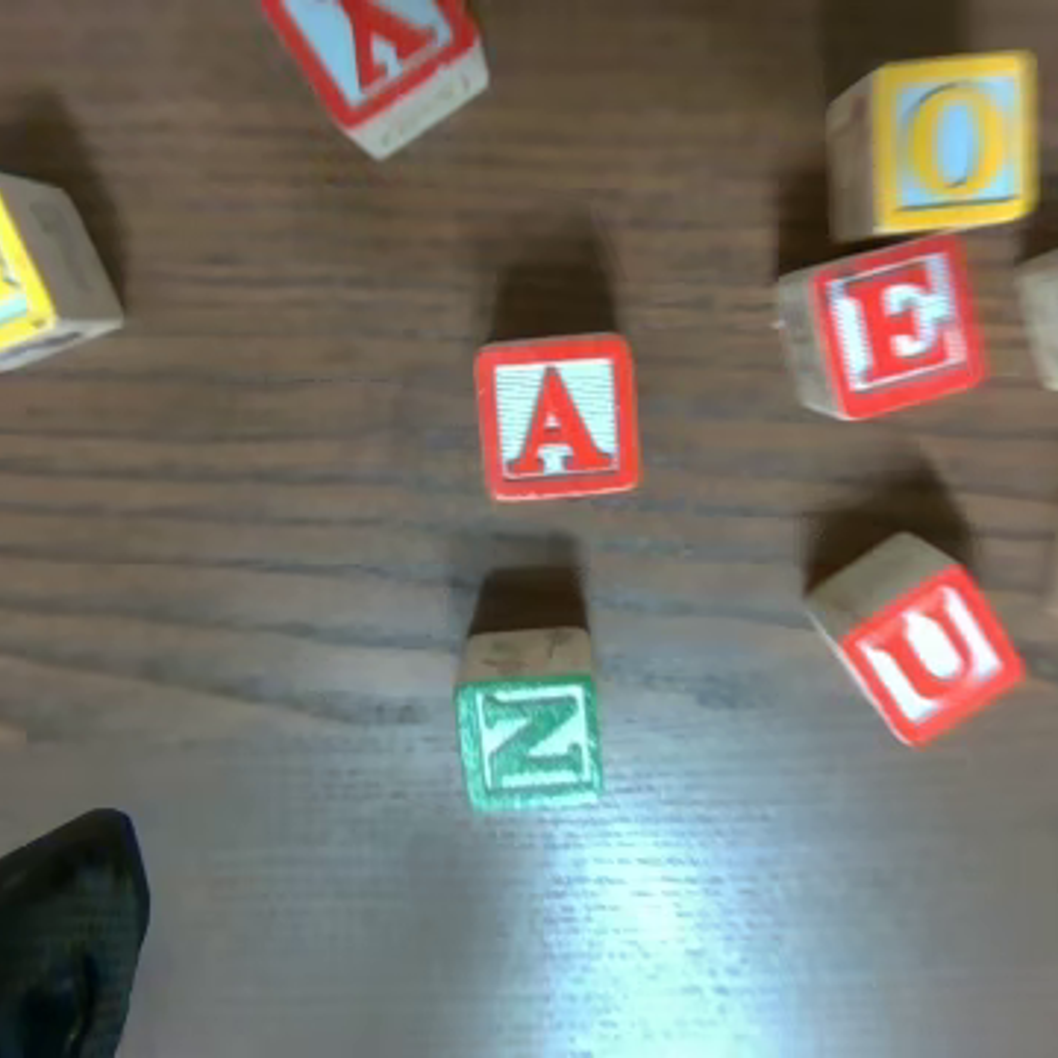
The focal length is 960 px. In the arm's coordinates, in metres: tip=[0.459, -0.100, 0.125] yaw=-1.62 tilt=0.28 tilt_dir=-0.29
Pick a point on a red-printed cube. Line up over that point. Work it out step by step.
Red-printed cube: pixel (562, 451)
Where the gripper would land: (557, 574)
Gap right in the image ≈ 0.000 m
Gap up in the image ≈ 0.032 m
Image right, in the arm's axes = (cos(yaw), sin(yaw)) = (cos(-1.62), sin(-1.62)) = (-0.049, -0.999)
Image up, in the arm's axes = (-sin(yaw), cos(yaw)) = (0.999, -0.049)
Move = gap right × image right + gap up × image up = 0.000 × (-0.049, -0.999) + 0.032 × (0.999, -0.049) = (0.032, -0.002) m
Goal = tip + move = (0.459, -0.100) + (0.032, -0.002) = (0.491, -0.102) m
Length of the move = √(0.032² + (-0.002)²) = 0.032 m
Lined up before the move (within 0.02 m)? 0.032 ≥ 0.02, so no
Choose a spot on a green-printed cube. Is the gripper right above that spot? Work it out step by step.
Green-printed cube: pixel (527, 680)
Where the gripper would land: (557, 574)
Gap right in the image ≈ -0.006 m
Gap up in the image ≈ -0.015 m
Image right, in the arm's axes = (cos(yaw), sin(yaw)) = (cos(-1.62), sin(-1.62)) = (-0.049, -0.999)
Image up, in the arm's axes = (-sin(yaw), cos(yaw)) = (0.999, -0.049)
Move = gap right × image right + gap up × image up = -0.006 × (-0.049, -0.999) + (-0.015) × (0.999, -0.049) = (-0.015, 0.007) m
Goal = tip + move = (0.459, -0.100) + (-0.015, 0.007) = (0.444, -0.093) m
Length of the move = √((-0.015)² + 0.007²) = 0.017 m
Lined up (within 0.02 m)? 0.017 < 0.02, so yes
